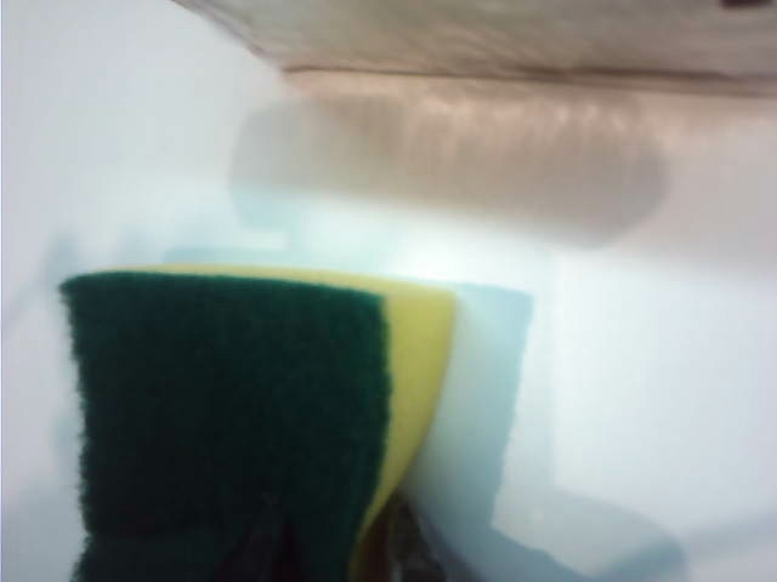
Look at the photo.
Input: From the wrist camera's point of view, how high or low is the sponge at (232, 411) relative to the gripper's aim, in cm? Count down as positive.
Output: -1.1
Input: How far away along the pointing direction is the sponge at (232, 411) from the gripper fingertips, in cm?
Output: 1.1
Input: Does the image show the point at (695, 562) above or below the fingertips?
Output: below
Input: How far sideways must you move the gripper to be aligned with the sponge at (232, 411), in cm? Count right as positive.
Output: -2.1
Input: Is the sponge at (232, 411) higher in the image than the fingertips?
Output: yes
